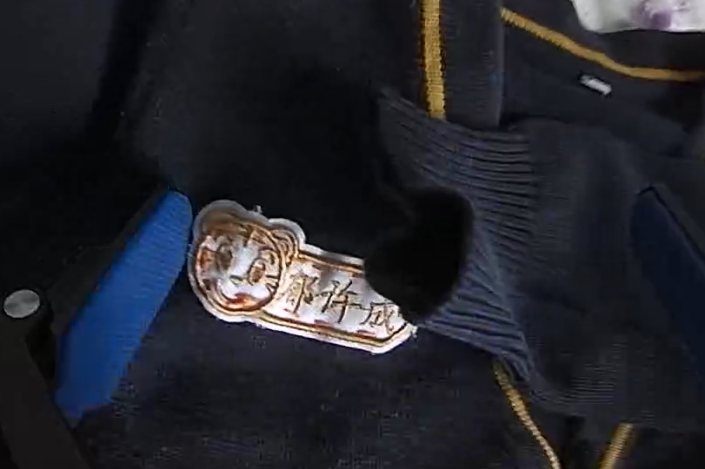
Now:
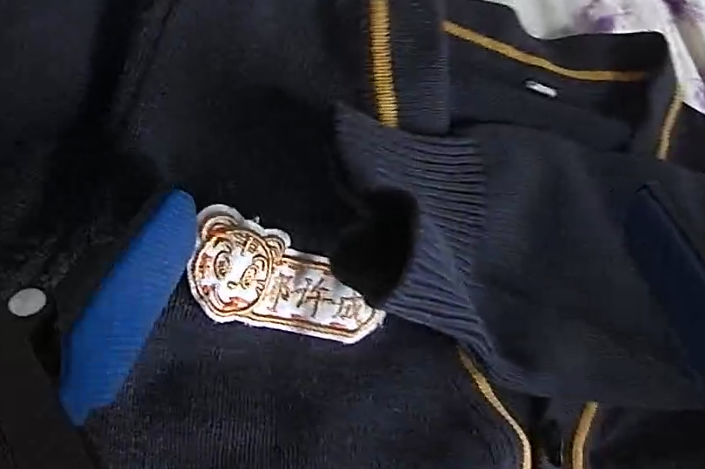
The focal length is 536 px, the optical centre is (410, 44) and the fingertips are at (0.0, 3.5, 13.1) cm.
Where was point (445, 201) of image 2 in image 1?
[494, 203]
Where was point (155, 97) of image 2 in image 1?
[180, 77]
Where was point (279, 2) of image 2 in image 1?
out of view
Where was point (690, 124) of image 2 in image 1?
out of view
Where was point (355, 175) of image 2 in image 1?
[400, 171]
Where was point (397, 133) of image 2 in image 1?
[446, 125]
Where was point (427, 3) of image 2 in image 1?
out of view
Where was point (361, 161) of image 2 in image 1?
[407, 155]
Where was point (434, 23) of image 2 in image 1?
[489, 8]
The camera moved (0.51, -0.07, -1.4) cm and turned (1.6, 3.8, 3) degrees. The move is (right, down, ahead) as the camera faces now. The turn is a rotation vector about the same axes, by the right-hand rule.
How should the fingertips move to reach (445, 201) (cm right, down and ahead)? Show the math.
Same point in image 1: (494, 203)
Lens distortion: too large to triangulate
Estimated depth ≈ 15.1 cm
Right of the camera ≈ 1.0 cm
Down from the camera ≈ 4.6 cm
Offset = (right, down, depth) - fingertips = (1.0, 4.6, 15.1) - (0.0, 3.5, 13.1) = (1.0, 1.1, 2.0) cm
Between the fingers? no
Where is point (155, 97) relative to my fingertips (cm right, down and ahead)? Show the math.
Same point in image 1: (180, 77)
Lens distortion: too large to triangulate
Estimated depth ≈ 12.1 cm
Right of the camera ≈ -6.3 cm
Down from the camera ≈ 1.3 cm
Offset = (right, down, depth) - fingertips = (-6.3, 1.3, 12.1) - (0.0, 3.5, 13.1) = (-6.3, -2.2, -1.0) cm
Between the fingers? no
